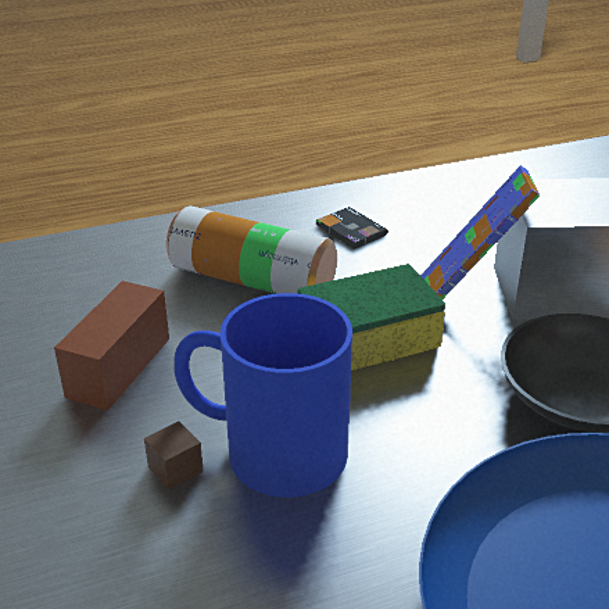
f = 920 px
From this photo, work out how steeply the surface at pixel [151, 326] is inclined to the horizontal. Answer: 90°
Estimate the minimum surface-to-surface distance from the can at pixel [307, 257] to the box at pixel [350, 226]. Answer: 56 mm
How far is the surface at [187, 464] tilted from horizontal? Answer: 90°
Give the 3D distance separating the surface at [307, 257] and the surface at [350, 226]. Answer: 128 mm
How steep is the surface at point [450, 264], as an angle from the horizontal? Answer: 55°
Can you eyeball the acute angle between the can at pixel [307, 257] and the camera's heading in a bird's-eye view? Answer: 65°
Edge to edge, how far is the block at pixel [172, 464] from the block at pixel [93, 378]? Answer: 65 mm
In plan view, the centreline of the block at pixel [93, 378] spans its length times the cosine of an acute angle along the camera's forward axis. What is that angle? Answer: 22°
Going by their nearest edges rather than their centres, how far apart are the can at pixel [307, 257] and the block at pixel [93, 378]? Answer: 71 mm
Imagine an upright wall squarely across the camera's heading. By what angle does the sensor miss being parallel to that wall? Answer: 35°
